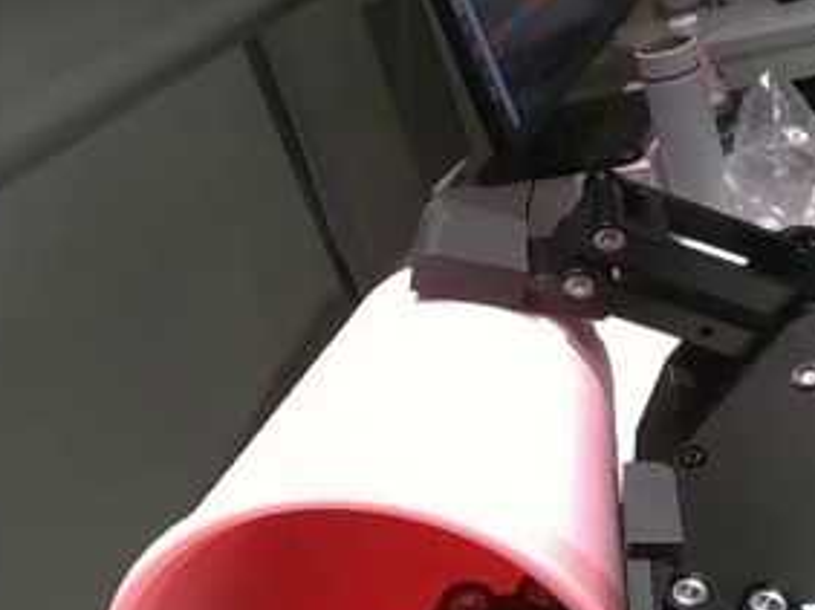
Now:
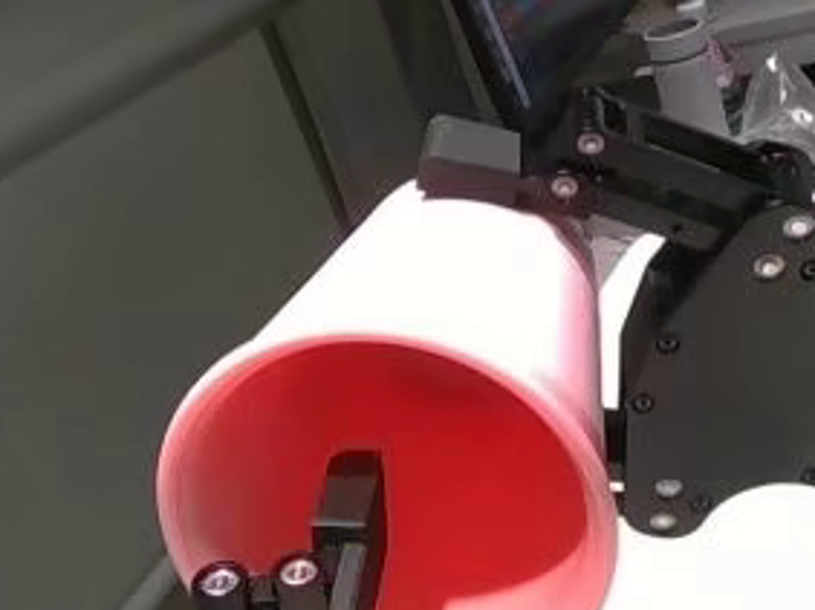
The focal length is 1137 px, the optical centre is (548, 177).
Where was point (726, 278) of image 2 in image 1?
[762, 388]
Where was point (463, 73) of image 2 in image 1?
[450, 89]
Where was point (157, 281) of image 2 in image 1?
[135, 304]
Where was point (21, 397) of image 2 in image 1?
out of view
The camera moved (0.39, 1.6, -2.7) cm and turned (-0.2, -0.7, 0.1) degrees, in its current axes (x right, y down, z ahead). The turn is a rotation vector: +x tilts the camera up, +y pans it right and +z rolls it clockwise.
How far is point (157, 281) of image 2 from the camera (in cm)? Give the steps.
Match in image 1: (135, 304)
Lens distortion: small
Corrected for the turn = (135, 304) rotated by (0.2, 0.7, -0.1) degrees = (151, 300)
Parallax in y = 300 - 281 = 19 px
Pixels from centre = 300 - 177 = 123 px
Depth = (focal length · move down - pixels from centre · move ahead) / parallax = (1137 · 1.6 - 123 · (-2.7)) / 19 = (1819.2 - (-332.1)) / 19 = 2151.3 / 19 = 113.2 cm
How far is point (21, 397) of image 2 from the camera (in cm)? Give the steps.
Match in image 1: out of view, so can't triangulate
Depth by eye ≈ 96.6 cm
